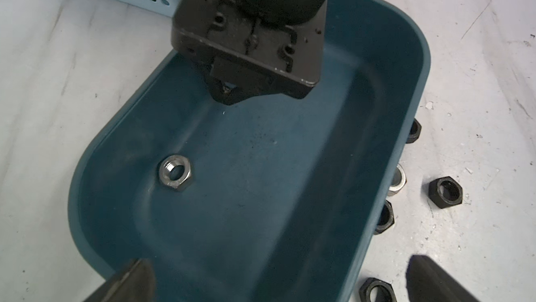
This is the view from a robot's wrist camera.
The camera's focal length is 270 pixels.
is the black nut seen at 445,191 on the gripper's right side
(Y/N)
Y.
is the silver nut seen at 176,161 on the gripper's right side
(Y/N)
N.
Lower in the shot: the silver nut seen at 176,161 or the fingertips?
The fingertips.
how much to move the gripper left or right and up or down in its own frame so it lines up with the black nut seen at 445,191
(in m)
Right 0.142 metres, then down 0.063 metres.
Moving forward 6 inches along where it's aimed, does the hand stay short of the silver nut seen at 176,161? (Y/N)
N.
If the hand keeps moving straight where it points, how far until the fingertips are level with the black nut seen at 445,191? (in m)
0.104 metres.
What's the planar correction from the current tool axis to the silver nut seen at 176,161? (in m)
Left 0.071 metres, then down 0.040 metres.
